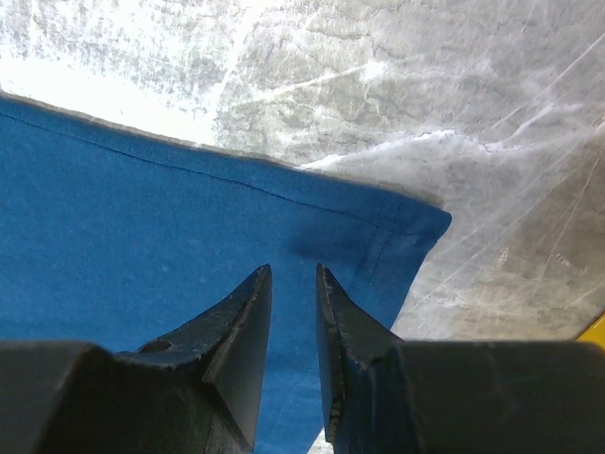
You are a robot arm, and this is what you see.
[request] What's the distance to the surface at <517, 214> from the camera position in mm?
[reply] approx. 153mm
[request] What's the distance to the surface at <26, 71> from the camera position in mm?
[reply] approx. 138mm
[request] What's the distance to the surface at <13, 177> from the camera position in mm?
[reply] approx. 160mm
